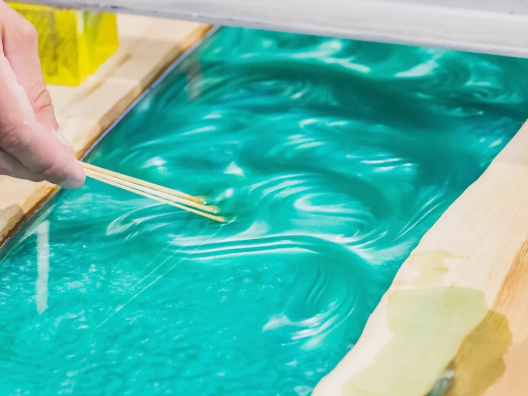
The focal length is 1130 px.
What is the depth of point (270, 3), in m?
0.72
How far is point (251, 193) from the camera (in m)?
0.65
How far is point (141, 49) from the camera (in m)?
0.80
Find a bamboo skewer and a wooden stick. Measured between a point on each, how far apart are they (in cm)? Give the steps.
Bamboo skewer: at (154, 192), depth ≈ 64.1 cm
Wooden stick: at (150, 196), depth ≈ 63.4 cm
Offset across the image ≈ 0.3 cm
Depth offset = 64.1 − 63.4 = 0.7 cm
Total distance = √(offset across the image² + depth offset²) = √(0.3² + 0.7²) = 0.8 cm
